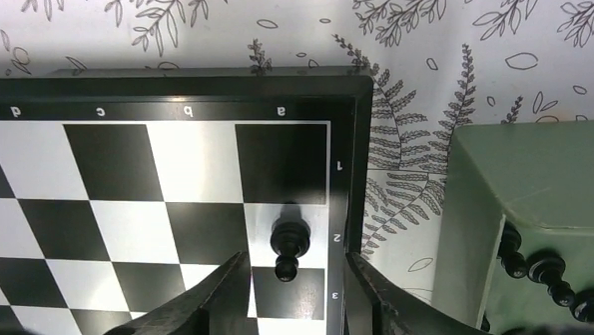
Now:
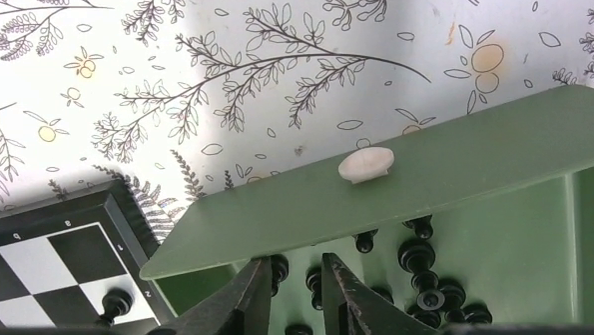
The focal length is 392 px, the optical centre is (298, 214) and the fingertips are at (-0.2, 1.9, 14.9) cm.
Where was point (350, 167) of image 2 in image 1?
out of view
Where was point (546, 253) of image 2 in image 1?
out of view
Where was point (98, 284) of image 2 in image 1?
[271, 209]
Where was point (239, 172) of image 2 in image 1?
[535, 104]
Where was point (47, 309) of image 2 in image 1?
[177, 228]
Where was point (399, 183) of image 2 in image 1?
out of view
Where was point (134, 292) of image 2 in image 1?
[318, 232]
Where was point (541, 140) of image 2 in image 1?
out of view
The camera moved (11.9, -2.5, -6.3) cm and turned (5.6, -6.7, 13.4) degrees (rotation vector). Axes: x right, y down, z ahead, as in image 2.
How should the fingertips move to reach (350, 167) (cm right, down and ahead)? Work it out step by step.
Same point in image 1: out of view, so can't triangulate
Depth ~ 14.8 cm
Right of the camera = (x - centre x) * depth / focal length = (350 - 298) * 14.8 / 392 = 2.0 cm
Down from the camera = (y - centre y) * depth / focal length = (167 - 214) * 14.8 / 392 = -1.8 cm
Offset = (right, down, depth) - fingertips = (2.0, -1.8, 14.8) - (-0.2, 1.9, 14.9) = (2.2, -3.7, -0.1) cm
Between the fingers? no
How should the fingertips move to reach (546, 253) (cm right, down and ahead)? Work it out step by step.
Same point in image 1: out of view, so can't triangulate
Depth ~ 20.1 cm
Right of the camera ~ 12.9 cm
Down from the camera ~ 2.0 cm
Offset = (right, down, depth) - fingertips = (12.9, 2.0, 20.1) - (-0.2, 1.9, 14.9) = (13.1, 0.1, 5.2) cm
Between the fingers? no
